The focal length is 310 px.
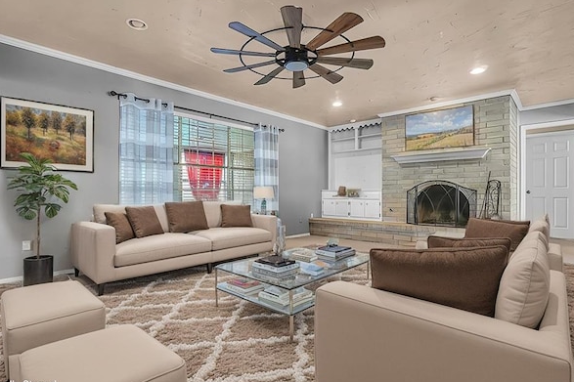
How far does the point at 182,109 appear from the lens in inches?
178

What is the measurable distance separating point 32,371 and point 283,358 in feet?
3.86

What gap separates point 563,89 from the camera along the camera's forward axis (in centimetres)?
467

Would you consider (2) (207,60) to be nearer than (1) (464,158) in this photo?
Yes

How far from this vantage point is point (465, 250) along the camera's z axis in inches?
45.5

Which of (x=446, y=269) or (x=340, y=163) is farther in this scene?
(x=340, y=163)

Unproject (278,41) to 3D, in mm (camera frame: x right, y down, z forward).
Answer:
(-89, -1482, 3100)

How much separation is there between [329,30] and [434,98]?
3471 mm

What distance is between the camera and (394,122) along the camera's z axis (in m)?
5.91

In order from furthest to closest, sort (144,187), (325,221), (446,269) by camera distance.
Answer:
(325,221), (144,187), (446,269)

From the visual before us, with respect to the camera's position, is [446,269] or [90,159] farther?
[90,159]

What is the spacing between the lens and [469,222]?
2.73m

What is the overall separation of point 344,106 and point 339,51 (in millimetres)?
3082

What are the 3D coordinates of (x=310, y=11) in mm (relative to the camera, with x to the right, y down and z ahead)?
(193, -1493, 2606)

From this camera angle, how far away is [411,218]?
5.75 metres

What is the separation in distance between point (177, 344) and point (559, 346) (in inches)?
72.3

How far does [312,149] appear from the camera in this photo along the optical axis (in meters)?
6.84

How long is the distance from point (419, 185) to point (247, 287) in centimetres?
432

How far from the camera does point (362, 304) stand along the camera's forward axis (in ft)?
3.87

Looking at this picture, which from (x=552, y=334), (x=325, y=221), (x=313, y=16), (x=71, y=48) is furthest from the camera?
(x=325, y=221)

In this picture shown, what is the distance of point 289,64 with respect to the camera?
103 inches

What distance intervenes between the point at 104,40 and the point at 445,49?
350cm

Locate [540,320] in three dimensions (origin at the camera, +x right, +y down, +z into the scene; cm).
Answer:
(84, 43, 104)
